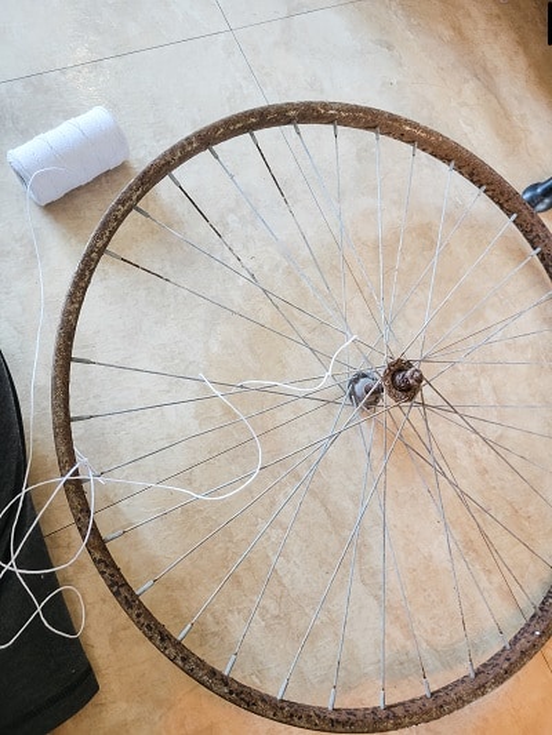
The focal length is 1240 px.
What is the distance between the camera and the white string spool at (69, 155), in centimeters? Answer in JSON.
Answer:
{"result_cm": 122.0}
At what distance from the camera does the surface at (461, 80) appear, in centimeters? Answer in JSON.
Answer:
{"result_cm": 139.4}
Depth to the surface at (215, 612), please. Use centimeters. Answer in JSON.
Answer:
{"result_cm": 119.8}
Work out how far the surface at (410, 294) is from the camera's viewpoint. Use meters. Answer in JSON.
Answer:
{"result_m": 1.281}
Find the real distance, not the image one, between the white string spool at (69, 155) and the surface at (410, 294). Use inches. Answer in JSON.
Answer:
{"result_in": 14.6}
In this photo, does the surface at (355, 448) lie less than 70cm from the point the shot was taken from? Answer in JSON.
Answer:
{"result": false}
